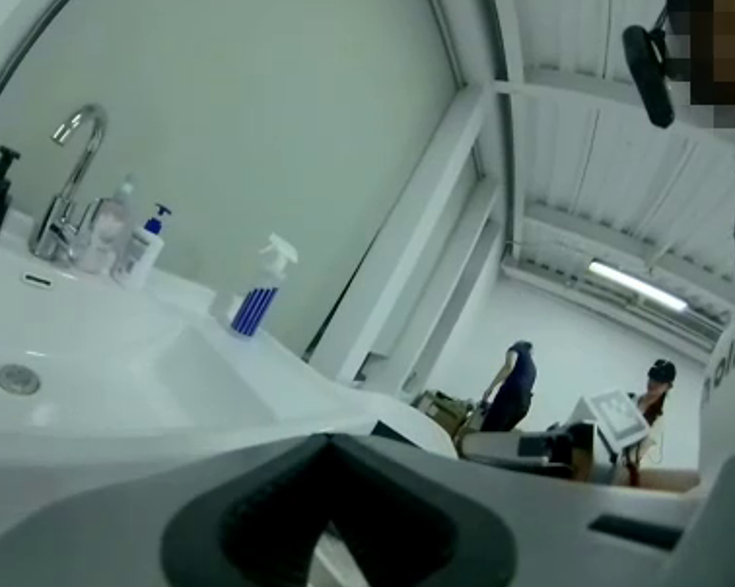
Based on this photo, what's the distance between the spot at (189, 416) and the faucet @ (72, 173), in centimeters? As the crow flies, the spot at (189, 416) to the faucet @ (72, 173) is 44.8 cm.
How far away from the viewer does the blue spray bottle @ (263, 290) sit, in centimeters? Seen from the camera, the blue spray bottle @ (263, 290) lies at a depth of 61.5 cm.
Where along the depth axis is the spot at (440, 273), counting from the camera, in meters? The spot at (440, 273) is at a depth of 2.387 m.
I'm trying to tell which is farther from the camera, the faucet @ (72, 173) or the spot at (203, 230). Seen from the camera, of the faucet @ (72, 173) and the spot at (203, 230) the further one is the spot at (203, 230).
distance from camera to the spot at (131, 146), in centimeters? In this image, the depth of the spot at (131, 146) is roughly 52.7 cm.
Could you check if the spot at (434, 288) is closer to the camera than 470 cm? Yes.
